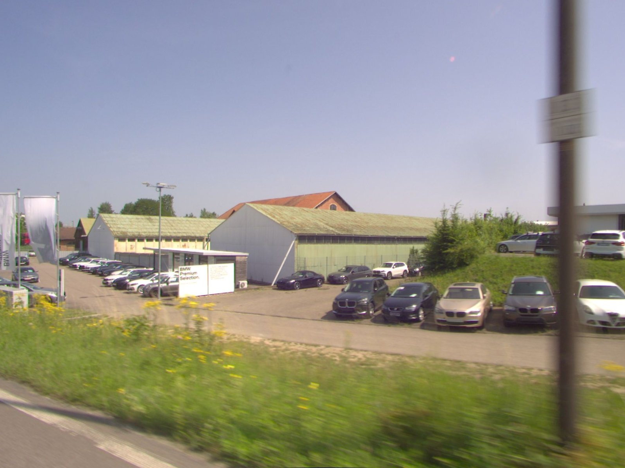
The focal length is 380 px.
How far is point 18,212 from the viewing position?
19.0m

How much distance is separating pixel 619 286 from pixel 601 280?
75cm

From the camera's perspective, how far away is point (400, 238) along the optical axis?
4349 cm

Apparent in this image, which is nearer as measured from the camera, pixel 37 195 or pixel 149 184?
pixel 37 195

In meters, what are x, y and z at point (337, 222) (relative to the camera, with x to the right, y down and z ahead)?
(2.75, -1.16, 41.38)

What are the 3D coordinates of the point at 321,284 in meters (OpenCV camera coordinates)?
(0.74, 3.97, 31.26)

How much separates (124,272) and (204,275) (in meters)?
12.9

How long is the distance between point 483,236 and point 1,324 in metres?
28.9

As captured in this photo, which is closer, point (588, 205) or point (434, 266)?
point (588, 205)

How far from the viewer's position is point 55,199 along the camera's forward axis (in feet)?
66.4

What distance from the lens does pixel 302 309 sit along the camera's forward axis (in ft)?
67.6

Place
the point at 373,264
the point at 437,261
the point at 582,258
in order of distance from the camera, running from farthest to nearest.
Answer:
the point at 373,264, the point at 437,261, the point at 582,258

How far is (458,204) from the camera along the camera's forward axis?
82.9 ft

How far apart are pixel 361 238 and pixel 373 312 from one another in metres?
21.8

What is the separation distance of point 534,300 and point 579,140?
13961mm

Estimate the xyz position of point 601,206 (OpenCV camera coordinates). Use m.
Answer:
(38.34, -3.53, 49.88)

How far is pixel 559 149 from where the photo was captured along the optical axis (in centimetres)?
216

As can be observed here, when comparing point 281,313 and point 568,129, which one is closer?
point 568,129

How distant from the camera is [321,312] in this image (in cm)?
1919

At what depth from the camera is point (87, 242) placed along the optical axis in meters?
76.1

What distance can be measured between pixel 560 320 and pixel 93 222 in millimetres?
75358

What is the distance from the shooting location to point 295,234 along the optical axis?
3408cm

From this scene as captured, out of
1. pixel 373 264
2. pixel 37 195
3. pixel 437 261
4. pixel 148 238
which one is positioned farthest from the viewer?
pixel 148 238
